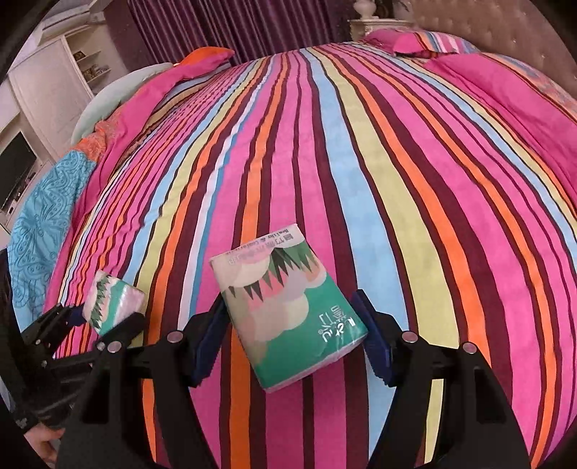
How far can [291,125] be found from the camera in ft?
1.00

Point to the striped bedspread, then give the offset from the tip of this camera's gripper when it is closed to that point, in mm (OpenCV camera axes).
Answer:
(360, 144), offset (81, -148, 113)

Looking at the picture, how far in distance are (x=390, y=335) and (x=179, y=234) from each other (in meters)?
0.24

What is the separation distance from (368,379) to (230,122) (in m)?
0.44

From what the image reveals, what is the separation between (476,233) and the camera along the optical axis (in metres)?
0.14

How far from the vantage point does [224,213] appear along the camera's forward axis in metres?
0.23

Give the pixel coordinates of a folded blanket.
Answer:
[47, 216]

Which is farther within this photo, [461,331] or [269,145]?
[269,145]

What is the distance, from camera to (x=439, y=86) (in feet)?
1.04

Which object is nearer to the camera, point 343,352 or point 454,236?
point 343,352

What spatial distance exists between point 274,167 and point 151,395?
280mm

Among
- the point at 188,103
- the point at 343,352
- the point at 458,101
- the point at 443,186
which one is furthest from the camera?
the point at 188,103

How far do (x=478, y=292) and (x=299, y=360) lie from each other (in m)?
0.14

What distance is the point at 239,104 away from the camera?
1.431 ft

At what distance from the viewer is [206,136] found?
36.8 centimetres

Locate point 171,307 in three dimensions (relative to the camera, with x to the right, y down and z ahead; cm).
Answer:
(-11.6, 6.9, 18.2)

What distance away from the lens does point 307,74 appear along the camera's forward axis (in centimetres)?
48.2

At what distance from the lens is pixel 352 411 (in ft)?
0.34

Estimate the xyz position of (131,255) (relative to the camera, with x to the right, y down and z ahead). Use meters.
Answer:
(-0.220, 0.026, 0.242)
